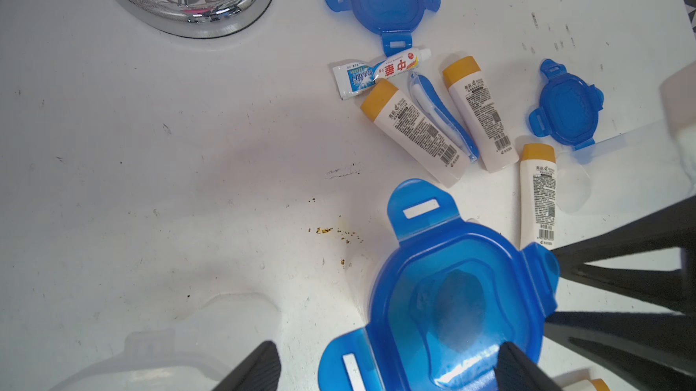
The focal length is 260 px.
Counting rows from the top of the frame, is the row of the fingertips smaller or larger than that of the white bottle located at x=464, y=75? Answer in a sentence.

The row number is larger for the fingertips.

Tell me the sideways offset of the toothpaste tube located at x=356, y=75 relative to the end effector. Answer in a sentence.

I'd say 0.019 m left.

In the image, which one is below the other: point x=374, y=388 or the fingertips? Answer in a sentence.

Point x=374, y=388 appears below the fingertips in the image.

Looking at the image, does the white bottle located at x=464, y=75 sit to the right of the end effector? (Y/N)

Y

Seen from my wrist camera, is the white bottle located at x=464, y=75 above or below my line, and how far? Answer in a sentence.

I'd say 0.072 m up.

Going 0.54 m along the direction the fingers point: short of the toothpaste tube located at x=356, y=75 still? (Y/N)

N

